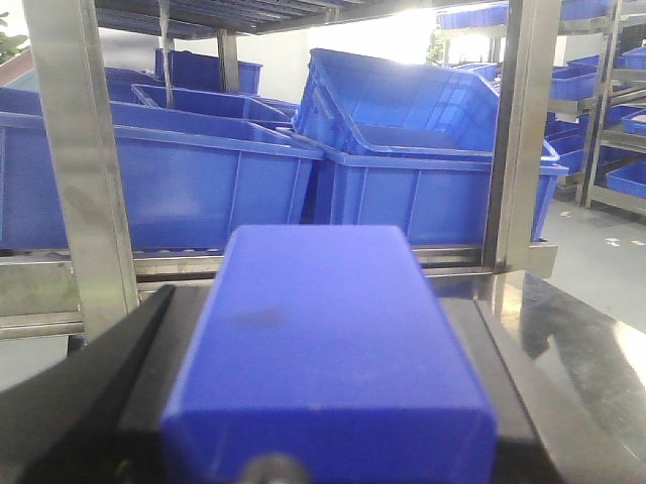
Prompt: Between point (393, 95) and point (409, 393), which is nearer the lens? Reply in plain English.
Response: Point (409, 393).

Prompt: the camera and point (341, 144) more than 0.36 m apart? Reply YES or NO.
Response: YES

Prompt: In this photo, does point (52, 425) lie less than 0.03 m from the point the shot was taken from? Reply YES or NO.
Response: NO

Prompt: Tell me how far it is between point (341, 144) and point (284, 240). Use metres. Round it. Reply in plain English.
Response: Roughly 0.72 m in a straight line.

